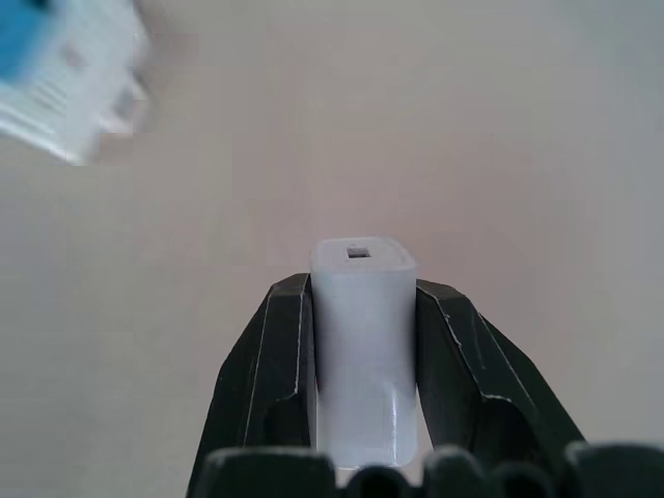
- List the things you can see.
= Black gripper, white slotted object, blurry white and blue item, pale surface
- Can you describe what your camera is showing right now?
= A black two-fingered gripper holds a white, rounded block-shaped object with a small rectangular slot in its end, above a plain pale surface with a blurry white and blue item off to one side.
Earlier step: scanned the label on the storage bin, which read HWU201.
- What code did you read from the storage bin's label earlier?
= The label on the storage bin read HWU201.
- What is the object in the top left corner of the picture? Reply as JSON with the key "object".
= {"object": "blurry white and blue item"}
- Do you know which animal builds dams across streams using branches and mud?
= Beavers build dams across streams using branches and mud.
- What is the Euclidean distance between the spot at (390,447) and the white charger @ (362,342)? [m] Digits only.
= 0.027
